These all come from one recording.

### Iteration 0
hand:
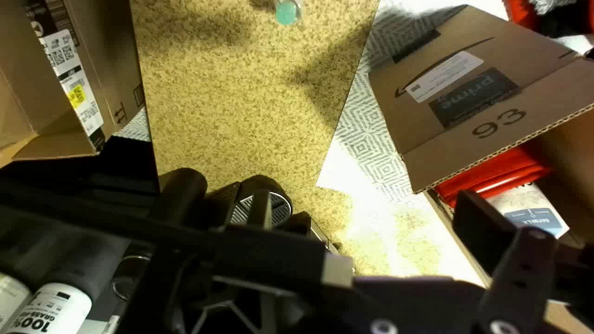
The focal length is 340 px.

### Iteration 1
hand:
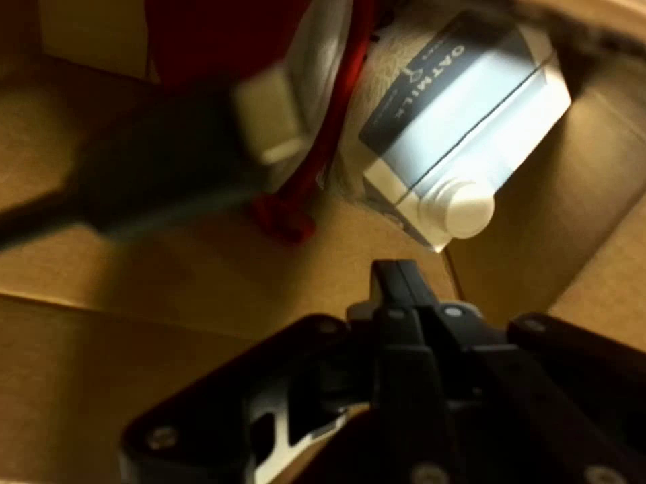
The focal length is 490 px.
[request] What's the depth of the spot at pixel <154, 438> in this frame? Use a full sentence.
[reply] From the viewpoint of this photo, the spot at pixel <154, 438> is 8.5 centimetres away.
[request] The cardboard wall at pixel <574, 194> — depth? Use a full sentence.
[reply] From the viewpoint of this photo, the cardboard wall at pixel <574, 194> is 21.5 centimetres away.
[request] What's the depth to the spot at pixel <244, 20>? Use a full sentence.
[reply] The spot at pixel <244, 20> lies at roughly 24.1 centimetres from the camera.
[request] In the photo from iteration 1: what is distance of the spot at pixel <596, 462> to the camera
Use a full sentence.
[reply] The spot at pixel <596, 462> is at a depth of 7.3 centimetres.
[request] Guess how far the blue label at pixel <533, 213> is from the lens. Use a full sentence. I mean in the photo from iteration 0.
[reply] The distance between the lens and the blue label at pixel <533, 213> is 46.4 centimetres.
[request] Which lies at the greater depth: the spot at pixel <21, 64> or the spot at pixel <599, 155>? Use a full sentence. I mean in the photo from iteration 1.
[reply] Comparing the spot at pixel <21, 64> with the spot at pixel <599, 155>, the object at greater depth is the spot at pixel <21, 64>.
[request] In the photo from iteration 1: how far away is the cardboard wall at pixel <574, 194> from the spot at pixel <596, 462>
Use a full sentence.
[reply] Going straight from the spot at pixel <596, 462> to the cardboard wall at pixel <574, 194> covers 16.6 centimetres.
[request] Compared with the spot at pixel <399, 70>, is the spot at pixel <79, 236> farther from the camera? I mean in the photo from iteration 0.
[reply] yes
